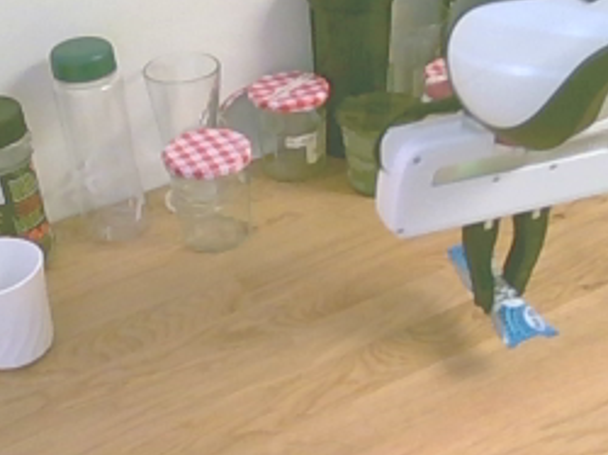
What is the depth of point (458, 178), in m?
0.661
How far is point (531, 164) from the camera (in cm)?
67.2
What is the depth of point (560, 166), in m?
0.677
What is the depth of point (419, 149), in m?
0.636
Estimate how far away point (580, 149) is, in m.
0.677
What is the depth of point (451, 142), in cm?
63.9
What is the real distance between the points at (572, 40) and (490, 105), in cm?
5.8
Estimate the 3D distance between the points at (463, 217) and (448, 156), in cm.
5.4
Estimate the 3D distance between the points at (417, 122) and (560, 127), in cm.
16.8
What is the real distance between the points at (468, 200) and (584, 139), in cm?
9.3
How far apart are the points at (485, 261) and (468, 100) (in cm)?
23.6
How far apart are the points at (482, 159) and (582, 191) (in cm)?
9.2
